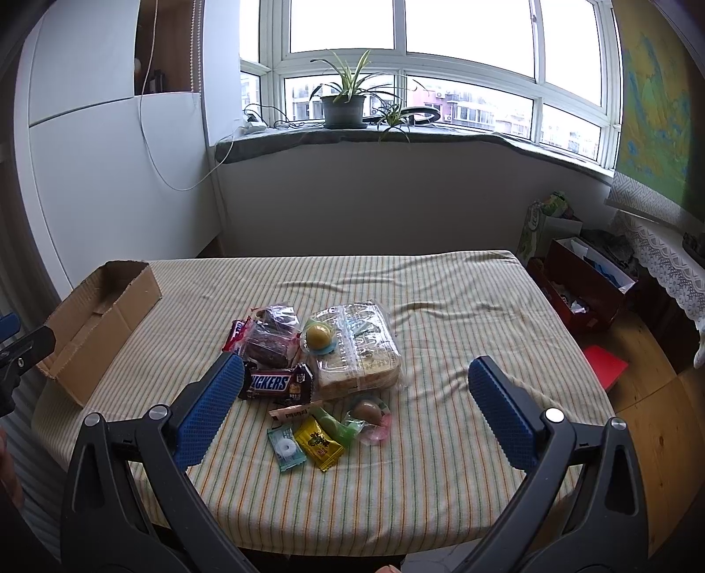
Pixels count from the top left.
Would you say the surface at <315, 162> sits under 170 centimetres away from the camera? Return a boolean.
True
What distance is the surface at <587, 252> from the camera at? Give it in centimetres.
Roughly 61.4 centimetres.
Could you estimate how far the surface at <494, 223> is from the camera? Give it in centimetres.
Roughly 82.5 centimetres.
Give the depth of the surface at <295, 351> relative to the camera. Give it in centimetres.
Roughly 27.3 centimetres.
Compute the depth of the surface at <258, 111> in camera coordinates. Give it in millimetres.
Roughly 1145 millimetres.
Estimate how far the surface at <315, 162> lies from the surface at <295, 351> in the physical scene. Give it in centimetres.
Roughly 63.4 centimetres.
